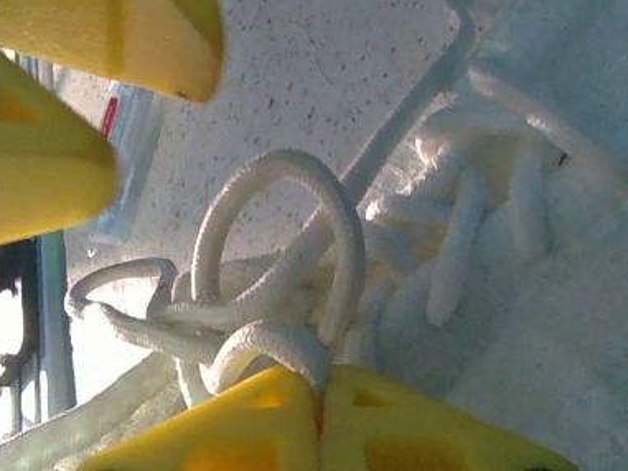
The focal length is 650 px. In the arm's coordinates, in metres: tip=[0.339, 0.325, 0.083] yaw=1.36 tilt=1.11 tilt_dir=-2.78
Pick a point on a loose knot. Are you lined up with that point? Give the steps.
Loose knot: pixel (262, 305)
Where the gripper would land if lowered vertically: (465, 405)
Error right in the picture: about -0.009 m
Error up in the picture: about 0.014 m
Picture right, in the arm's axes = (cos(yaw), sin(yaw)) = (cos(1.36), sin(1.36)) = (0.209, 0.978)
Picture up, in the arm's axes = (-sin(yaw), cos(yaw)) = (-0.978, 0.209)
Move = error right * picture right + error up * picture up = -0.009 * (0.209, 0.978) + 0.014 * (-0.978, 0.209) = (-0.016, -0.006) m
Target = tip + move = (0.339, 0.325) + (-0.016, -0.006) = (0.323, 0.319) m
Length of the move = sqrt((-0.016)^2 + (-0.006)^2) = 0.017 m
Lined up (within 0.02 m)? 0.017 < 0.02, so yes
